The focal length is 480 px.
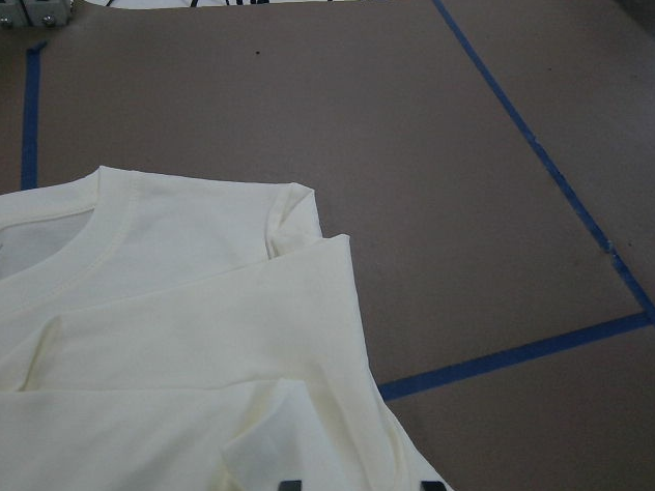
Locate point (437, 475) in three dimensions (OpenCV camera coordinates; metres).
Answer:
(0.058, 0.121, 0.251)

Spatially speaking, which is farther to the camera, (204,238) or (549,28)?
(549,28)

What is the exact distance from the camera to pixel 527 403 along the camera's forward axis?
287 millimetres

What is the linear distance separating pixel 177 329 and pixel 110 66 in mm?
254

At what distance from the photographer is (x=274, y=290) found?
0.295m

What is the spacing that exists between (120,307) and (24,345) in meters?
0.052

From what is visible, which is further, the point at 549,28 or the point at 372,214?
the point at 549,28

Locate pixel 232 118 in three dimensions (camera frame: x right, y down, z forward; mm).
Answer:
(-77, -103, 392)

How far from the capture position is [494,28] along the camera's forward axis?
523mm

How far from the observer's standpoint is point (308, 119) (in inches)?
15.86

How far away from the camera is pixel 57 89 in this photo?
0.383 m

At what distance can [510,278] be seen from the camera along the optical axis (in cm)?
33.8

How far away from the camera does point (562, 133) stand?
43.7 cm

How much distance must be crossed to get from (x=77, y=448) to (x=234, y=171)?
0.206 metres

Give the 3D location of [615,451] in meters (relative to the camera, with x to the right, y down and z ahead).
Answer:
(0.167, 0.120, 0.278)

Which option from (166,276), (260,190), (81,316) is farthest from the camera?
(260,190)

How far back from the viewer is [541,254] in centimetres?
35.4

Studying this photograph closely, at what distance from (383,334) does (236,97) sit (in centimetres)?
23.6

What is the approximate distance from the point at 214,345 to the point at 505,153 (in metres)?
0.288

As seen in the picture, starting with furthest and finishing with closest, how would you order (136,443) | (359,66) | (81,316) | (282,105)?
(359,66)
(282,105)
(81,316)
(136,443)

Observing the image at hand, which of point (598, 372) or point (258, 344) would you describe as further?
point (598, 372)

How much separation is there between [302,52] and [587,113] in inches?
10.89

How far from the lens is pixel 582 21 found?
0.560 meters
